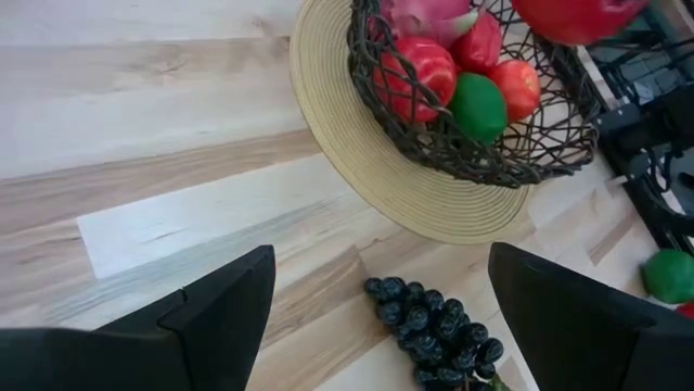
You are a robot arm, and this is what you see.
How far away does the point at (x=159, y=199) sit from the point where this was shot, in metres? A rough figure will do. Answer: 0.26 m or so.
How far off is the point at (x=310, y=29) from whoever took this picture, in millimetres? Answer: The depth is 383 mm.
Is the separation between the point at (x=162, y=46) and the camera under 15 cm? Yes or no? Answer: No.
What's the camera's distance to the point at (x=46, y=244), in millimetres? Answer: Estimated at 215 mm.
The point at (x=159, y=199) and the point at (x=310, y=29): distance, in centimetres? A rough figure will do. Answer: It's about 24 cm.
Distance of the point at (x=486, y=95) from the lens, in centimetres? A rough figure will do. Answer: 33 cm.
